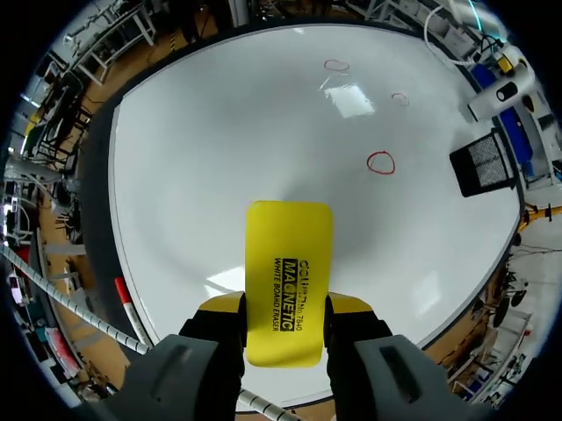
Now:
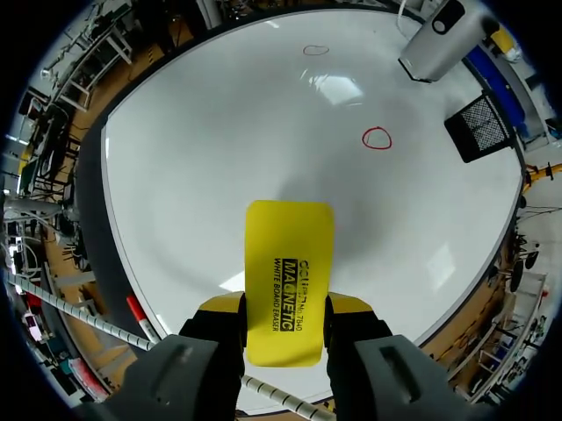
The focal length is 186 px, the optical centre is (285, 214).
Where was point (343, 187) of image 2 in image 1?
[343, 203]
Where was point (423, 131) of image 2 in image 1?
[428, 159]
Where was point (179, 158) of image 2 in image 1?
[188, 150]
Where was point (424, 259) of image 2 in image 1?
[410, 282]
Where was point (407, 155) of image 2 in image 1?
[408, 181]
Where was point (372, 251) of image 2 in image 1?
[361, 268]
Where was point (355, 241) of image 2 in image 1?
[346, 257]
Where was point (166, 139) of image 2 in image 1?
[178, 129]
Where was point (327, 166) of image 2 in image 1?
[330, 181]
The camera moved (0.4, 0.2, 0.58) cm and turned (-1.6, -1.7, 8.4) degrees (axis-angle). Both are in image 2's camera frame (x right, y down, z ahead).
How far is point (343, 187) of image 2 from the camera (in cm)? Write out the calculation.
Match in image 1: (343, 203)
Lens distortion: small
Without the rotation = (343, 203) rotated by (1.6, 1.7, -8.4) degrees = (347, 189)
Disparity in x = 347 − 343 = 4 px, too small to triangulate
Depth by eye ≈ 17.2 cm
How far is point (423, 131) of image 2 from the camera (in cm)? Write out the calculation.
Match in image 1: (428, 159)
Lens distortion: too large to triangulate
Depth by eye ≈ 17.3 cm
